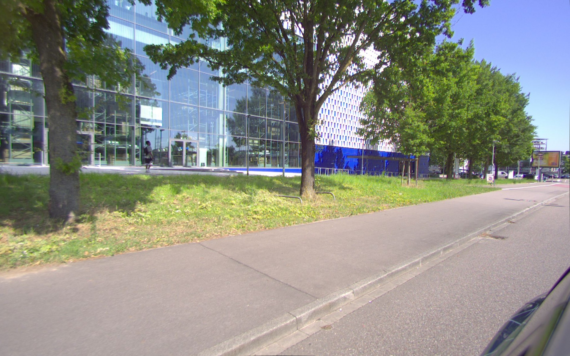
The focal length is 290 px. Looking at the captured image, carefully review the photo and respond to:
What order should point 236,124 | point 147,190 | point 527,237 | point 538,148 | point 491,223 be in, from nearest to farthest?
1. point 527,237
2. point 491,223
3. point 147,190
4. point 236,124
5. point 538,148

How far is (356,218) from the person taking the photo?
8.24 meters

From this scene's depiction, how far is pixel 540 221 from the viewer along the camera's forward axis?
953cm

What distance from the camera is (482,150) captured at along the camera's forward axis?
38454 mm

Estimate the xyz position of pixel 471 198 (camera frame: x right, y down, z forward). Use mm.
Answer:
(9980, 1186, 15474)

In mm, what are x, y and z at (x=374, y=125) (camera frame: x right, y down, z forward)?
(9333, -4664, 29339)

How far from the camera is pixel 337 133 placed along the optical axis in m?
40.7

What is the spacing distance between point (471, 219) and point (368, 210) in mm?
2934

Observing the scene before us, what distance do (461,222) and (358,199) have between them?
4.27 metres

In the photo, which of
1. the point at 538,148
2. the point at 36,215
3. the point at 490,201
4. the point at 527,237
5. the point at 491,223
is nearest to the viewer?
the point at 36,215

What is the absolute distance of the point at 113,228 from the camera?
6.02 metres

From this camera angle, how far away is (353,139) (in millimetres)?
43661

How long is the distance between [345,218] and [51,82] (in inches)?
289

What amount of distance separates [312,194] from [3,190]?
9.41 m

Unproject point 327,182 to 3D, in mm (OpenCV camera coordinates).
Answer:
(2569, 439, 16550)

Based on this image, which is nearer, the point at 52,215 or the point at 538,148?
the point at 52,215

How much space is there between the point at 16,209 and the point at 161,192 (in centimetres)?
373

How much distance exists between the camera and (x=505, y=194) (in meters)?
18.6

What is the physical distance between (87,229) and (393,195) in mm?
11982

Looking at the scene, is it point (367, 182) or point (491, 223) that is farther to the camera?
point (367, 182)

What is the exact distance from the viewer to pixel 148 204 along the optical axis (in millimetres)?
8355

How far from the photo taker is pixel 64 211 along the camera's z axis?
597 cm

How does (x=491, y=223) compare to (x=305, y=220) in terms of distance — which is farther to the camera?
(x=491, y=223)
